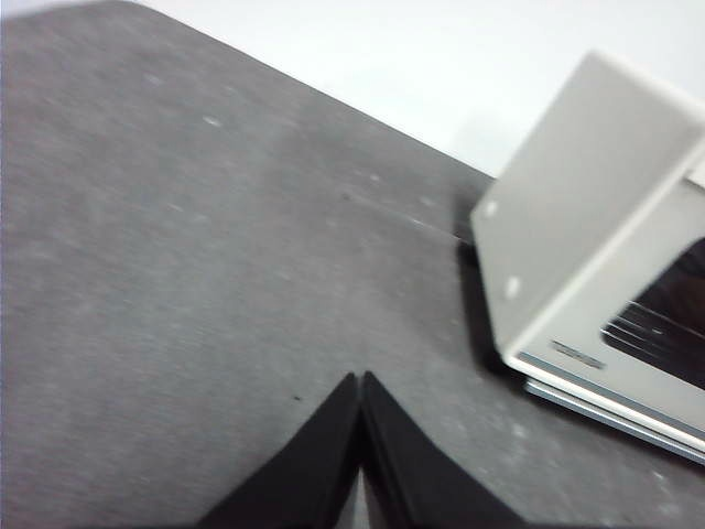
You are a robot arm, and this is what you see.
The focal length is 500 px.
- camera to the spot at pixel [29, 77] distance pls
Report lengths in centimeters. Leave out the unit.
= 39.6
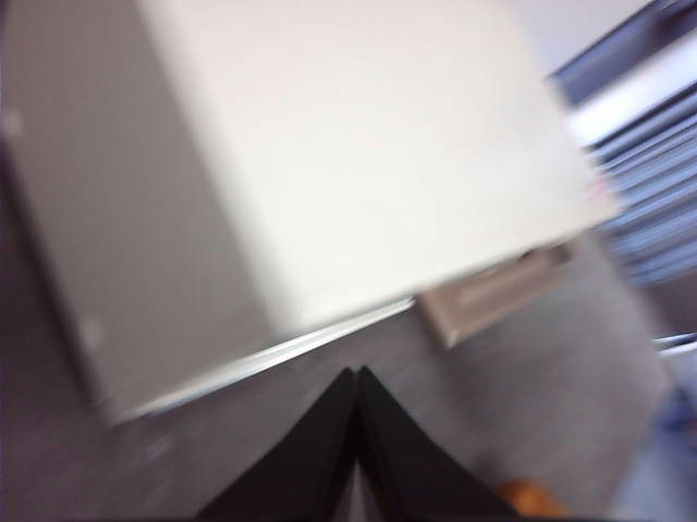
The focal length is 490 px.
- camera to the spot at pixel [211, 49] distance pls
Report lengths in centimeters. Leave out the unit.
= 16.4
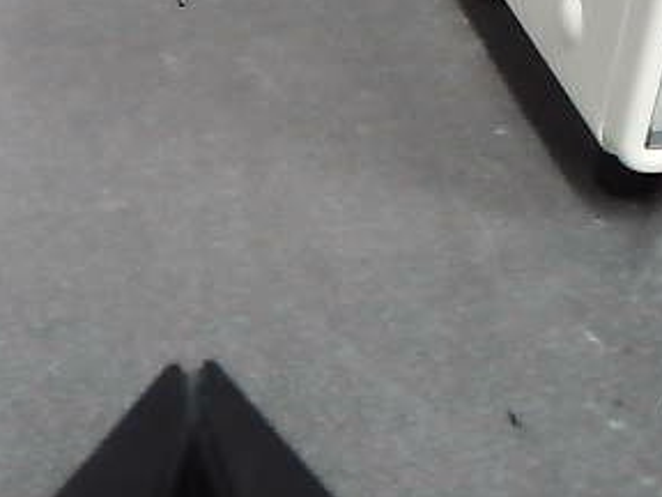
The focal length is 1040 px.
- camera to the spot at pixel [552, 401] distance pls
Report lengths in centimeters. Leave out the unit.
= 28.4
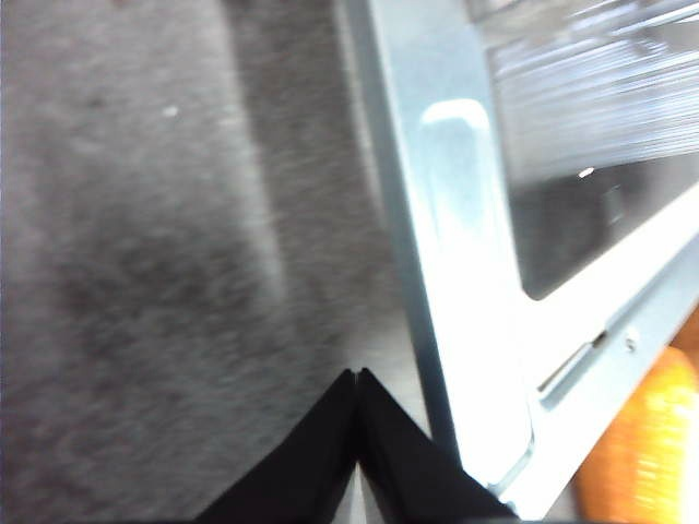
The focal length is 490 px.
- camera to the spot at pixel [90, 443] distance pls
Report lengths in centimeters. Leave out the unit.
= 9.5
